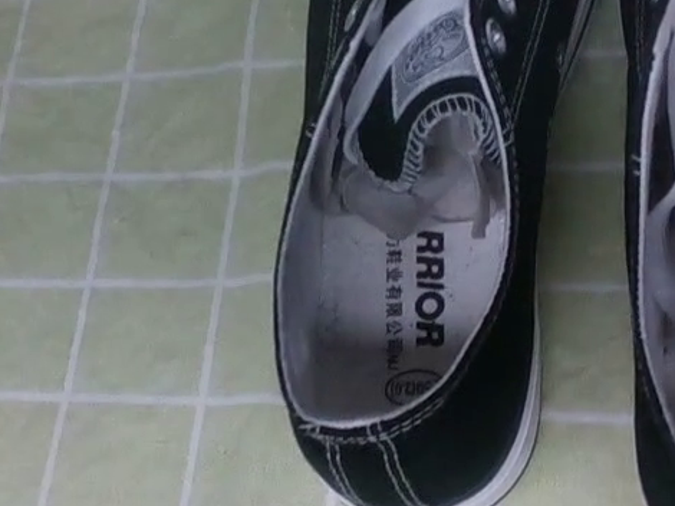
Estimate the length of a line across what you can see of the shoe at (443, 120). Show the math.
Physical size ≈ 6.5 cm
Opposite edges: (306, 101), (548, 135)
Apparent size = √((548 - 306)² + (135 - 101)²) = 244 px
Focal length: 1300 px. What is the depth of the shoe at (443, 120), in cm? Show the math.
Depth = focal length × physical size / apparent size = 1300 × 6.5 / 244 = 34.6 cm
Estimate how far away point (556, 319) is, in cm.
38.4
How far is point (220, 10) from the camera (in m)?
0.467
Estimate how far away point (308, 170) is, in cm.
35.0
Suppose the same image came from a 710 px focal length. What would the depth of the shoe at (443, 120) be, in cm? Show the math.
Depth = focal length × physical size / apparent size = 710 × 6.5 / 244 = 18.9 cm
